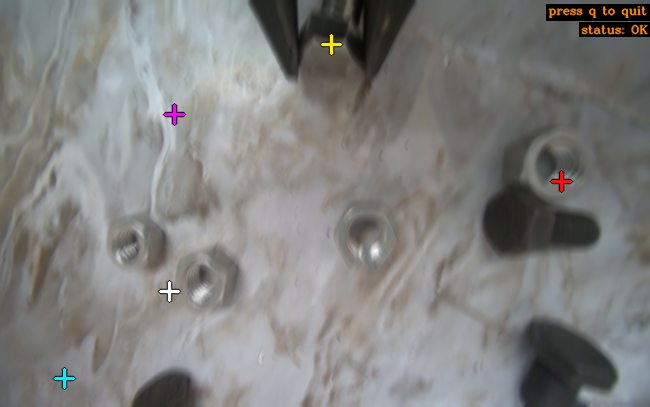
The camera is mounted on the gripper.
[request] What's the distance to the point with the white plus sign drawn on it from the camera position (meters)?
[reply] Approx. 0.118 meters.
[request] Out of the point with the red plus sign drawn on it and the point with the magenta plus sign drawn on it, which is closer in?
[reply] The point with the red plus sign drawn on it.
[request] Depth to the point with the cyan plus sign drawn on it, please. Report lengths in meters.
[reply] Approx. 0.129 meters.
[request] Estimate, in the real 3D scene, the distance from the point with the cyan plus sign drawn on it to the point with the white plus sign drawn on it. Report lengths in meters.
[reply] Approx. 0.085 meters.
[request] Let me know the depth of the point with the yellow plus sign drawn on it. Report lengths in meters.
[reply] Approx. 0.076 meters.
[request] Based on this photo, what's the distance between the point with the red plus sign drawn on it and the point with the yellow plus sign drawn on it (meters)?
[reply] Approx. 0.098 meters.
